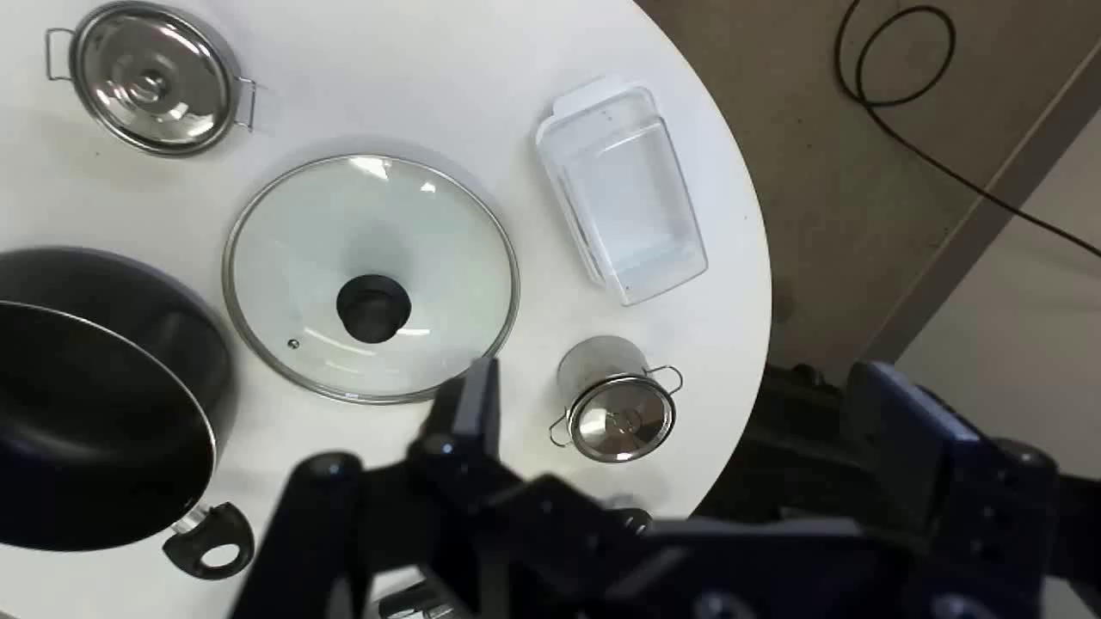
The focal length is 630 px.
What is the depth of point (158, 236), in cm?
49.7
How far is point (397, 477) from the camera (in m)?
0.11
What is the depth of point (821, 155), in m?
1.42
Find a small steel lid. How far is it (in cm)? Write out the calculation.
Location: (624, 411)
Endpoints: (574, 440), (671, 397)
Size in the image = √((671 − 574)² + (440 − 397)²) = 106 px
Real size ≈ 9.0 cm
Depth = focal length × real size / size in the image = 630 × 9.0 / 106 = 53.5 cm
